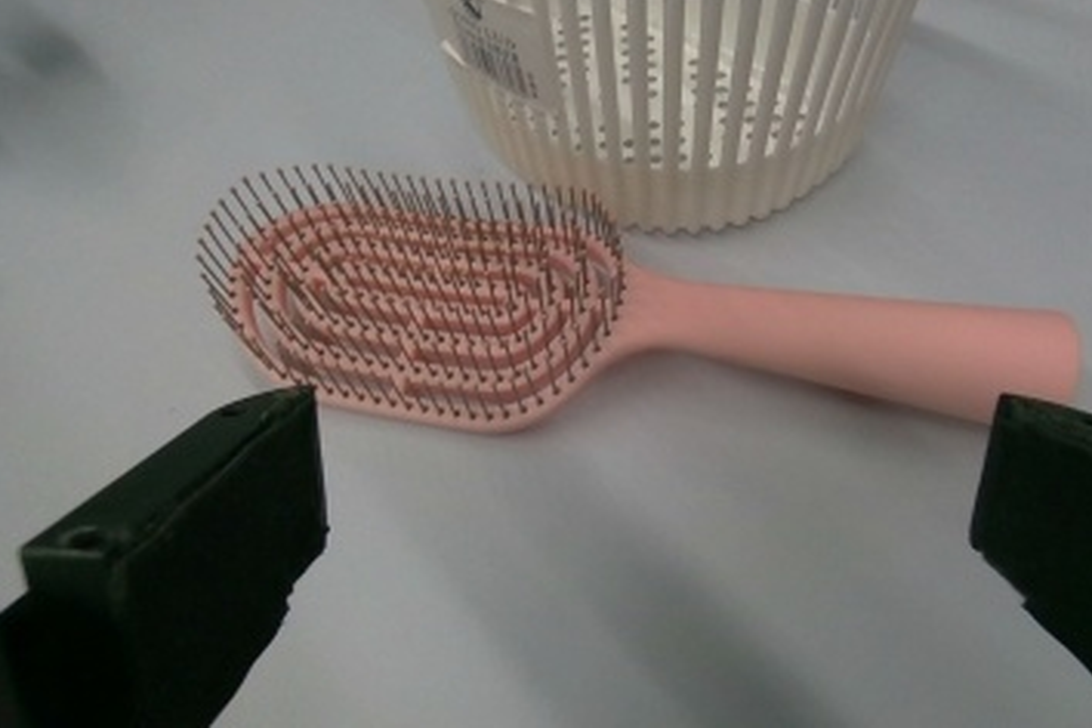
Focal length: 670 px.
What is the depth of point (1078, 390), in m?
0.175
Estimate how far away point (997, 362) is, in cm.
15.7
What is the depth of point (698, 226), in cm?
20.6
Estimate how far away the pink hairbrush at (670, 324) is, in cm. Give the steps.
Actual span ≈ 25.4 cm
Edges: (204, 279), (1079, 365)
Span in the image = √((1079 − 204)² + (365 − 279)²) = 879 px
Distance from the camera = focal length × actual span ÷ span in the image = 670 × 25.4 ÷ 879 = 19.4 cm
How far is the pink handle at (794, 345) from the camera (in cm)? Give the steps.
Actual span ≈ 10.1 cm
Edges: (640, 331), (1076, 372)
Span in the image = √((1076 − 640)² + (372 − 331)²) = 438 px
Distance from the camera = focal length × actual span ÷ span in the image = 670 × 10.1 ÷ 438 = 15.4 cm
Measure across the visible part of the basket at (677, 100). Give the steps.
Actual span ≈ 12.0 cm
Edges: (470, 109), (871, 109)
Span in the image = 871 − 470 = 401 px
